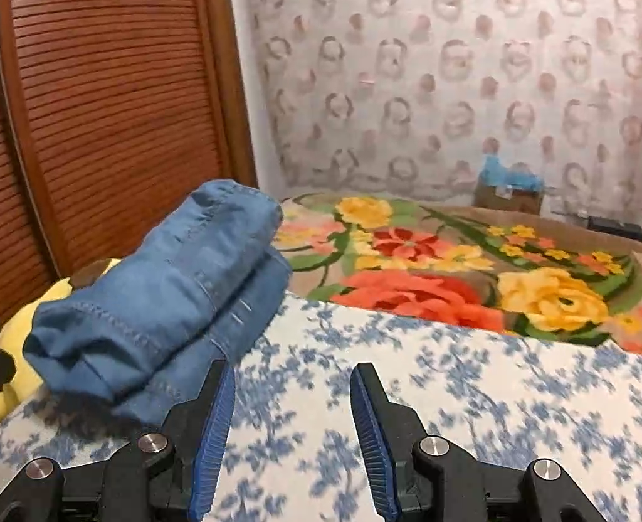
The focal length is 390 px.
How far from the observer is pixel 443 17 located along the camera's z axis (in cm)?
157.0

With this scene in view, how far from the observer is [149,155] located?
3.236 feet

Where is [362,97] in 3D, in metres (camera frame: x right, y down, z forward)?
(0.231, -0.874, 1.939)

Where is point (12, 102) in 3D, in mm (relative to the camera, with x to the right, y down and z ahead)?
(-643, -346, 571)

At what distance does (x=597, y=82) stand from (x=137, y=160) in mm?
2001

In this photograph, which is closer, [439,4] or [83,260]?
[83,260]

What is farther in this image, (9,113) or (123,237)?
(123,237)

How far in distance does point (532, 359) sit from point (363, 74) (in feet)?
6.178

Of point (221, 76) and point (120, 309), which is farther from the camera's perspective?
point (221, 76)

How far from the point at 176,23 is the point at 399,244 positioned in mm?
978

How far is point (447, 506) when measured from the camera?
2.44 inches

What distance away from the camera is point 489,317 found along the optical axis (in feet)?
2.679

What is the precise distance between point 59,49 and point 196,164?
0.595m

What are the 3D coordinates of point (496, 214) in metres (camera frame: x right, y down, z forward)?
(0.641, -0.171, 1.296)

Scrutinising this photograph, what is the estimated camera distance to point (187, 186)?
3.784ft

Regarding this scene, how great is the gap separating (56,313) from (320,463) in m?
0.269

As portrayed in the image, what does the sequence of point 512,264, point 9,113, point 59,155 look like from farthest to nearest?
point 512,264, point 59,155, point 9,113

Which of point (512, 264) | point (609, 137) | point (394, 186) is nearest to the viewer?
point (512, 264)

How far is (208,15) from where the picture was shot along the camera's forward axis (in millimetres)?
1058

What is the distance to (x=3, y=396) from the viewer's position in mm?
537

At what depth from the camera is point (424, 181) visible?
2036mm

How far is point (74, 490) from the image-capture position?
0.061m

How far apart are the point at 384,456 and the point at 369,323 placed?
1.082 feet
